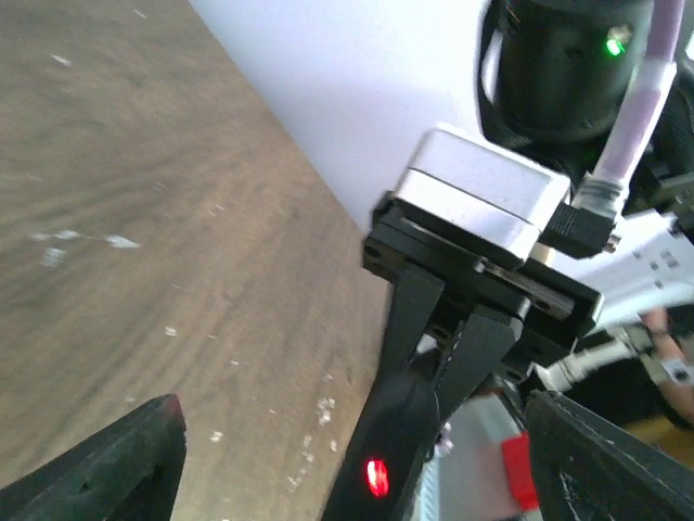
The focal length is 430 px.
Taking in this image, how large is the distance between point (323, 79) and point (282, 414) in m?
0.514

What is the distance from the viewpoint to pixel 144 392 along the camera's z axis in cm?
25.5

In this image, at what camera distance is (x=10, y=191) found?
0.809ft

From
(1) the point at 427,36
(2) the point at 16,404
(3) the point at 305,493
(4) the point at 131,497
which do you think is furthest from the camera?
(1) the point at 427,36

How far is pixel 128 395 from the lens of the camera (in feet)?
0.806

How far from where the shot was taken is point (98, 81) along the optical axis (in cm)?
35.7

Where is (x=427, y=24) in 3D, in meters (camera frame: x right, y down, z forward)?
(0.110, -0.346, 0.609)

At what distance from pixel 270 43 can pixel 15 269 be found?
0.534 m

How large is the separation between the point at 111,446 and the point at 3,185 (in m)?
0.250

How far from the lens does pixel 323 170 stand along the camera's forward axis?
725 millimetres

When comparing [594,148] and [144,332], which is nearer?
[594,148]

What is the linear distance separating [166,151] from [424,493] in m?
0.441

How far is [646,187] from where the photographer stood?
0.206 metres

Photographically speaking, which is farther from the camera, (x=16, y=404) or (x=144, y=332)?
(x=144, y=332)

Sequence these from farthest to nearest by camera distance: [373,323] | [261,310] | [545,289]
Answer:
[373,323]
[261,310]
[545,289]

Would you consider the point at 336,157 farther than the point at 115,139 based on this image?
Yes

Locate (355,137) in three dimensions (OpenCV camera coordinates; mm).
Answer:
(6, -208, 696)

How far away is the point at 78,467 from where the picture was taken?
0.065 metres

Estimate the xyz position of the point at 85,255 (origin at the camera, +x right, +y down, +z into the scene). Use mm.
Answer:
(-169, -6, 267)

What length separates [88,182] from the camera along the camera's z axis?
0.973ft

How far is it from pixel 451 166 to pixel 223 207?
34.1 cm

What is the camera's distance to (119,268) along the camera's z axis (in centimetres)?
28.4

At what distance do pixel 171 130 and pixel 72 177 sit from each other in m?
0.141
